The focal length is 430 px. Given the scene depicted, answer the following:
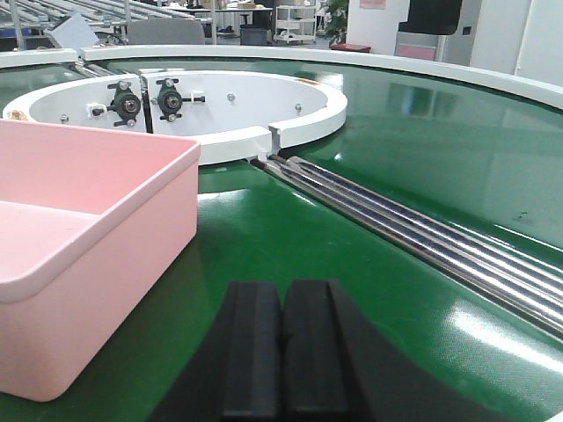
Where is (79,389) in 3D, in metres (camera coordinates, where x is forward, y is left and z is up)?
(0.281, 0.128, -0.124)

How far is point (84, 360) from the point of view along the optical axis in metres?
0.284

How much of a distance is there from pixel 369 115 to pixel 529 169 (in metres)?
0.335

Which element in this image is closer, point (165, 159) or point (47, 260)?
point (47, 260)

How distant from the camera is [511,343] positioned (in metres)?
0.322

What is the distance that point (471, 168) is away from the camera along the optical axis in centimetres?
63.9

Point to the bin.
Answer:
(80, 229)

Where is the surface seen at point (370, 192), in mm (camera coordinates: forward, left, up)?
(560, -117, 5)

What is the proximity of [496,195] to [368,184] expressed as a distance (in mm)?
160

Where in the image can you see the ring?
[299,123]

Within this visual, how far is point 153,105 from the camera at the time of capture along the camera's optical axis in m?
1.052

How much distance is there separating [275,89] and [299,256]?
0.707m

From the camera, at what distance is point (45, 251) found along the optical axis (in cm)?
41.2

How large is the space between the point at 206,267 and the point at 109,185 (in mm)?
143

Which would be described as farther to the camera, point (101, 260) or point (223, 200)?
point (223, 200)

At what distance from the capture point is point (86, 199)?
1.531ft

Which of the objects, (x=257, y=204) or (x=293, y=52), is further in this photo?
(x=293, y=52)

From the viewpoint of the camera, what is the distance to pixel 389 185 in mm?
585

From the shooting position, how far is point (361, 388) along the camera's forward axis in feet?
0.237
